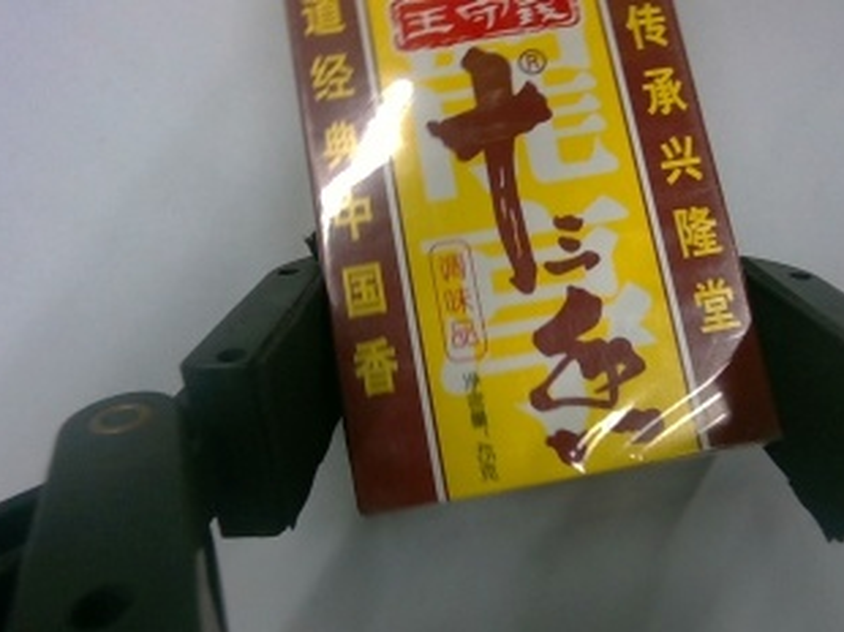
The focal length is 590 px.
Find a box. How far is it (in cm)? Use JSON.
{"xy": [548, 347], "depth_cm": 7.7}
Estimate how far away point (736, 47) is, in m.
0.115
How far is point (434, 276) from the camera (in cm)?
7.6
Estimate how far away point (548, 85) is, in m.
0.086
